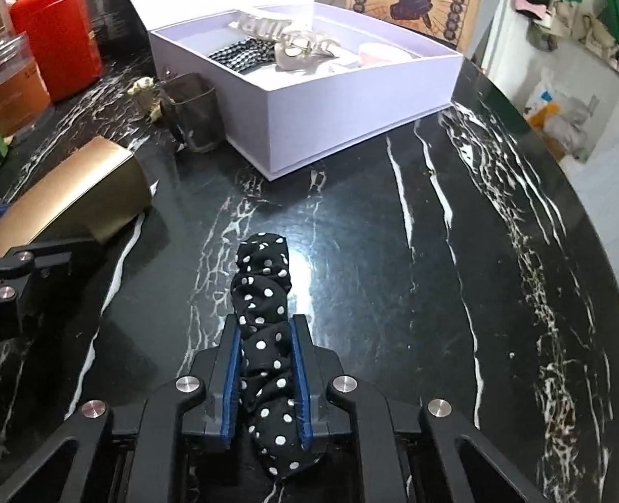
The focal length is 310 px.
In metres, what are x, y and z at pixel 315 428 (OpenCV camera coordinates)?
(0.003, 0.044, 0.068)

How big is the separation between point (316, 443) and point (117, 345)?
10.2 cm

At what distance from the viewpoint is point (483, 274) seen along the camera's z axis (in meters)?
0.157

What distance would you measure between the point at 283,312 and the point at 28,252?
0.375 ft

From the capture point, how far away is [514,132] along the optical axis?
0.263 metres

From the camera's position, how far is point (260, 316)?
4.45 inches

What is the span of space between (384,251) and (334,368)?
83mm

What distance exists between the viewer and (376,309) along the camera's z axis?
14.1 cm

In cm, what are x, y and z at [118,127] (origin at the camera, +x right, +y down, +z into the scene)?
(-16.2, -10.8, 21.7)

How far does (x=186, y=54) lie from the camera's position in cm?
18.6

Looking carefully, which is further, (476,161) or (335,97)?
(476,161)

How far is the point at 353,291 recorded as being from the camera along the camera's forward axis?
0.478 ft

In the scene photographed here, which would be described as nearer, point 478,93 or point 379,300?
point 379,300

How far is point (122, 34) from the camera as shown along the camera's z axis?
1.026 ft

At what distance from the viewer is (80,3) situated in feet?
0.635

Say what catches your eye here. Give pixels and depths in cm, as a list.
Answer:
- black polka-dot scrunchie (265, 301): 11.6 cm

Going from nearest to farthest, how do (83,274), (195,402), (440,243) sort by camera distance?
(195,402) → (83,274) → (440,243)

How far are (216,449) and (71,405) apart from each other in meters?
0.090
